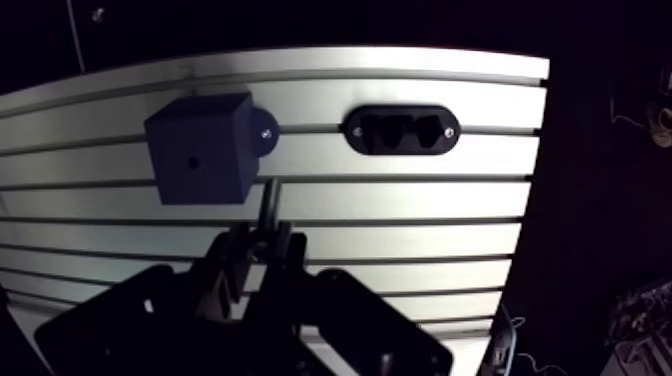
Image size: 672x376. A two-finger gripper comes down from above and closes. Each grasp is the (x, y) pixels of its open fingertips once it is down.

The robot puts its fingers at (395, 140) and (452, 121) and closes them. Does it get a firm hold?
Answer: No

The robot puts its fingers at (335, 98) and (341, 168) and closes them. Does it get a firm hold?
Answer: No

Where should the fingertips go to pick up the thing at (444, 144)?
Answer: [[401, 160], [403, 100]]

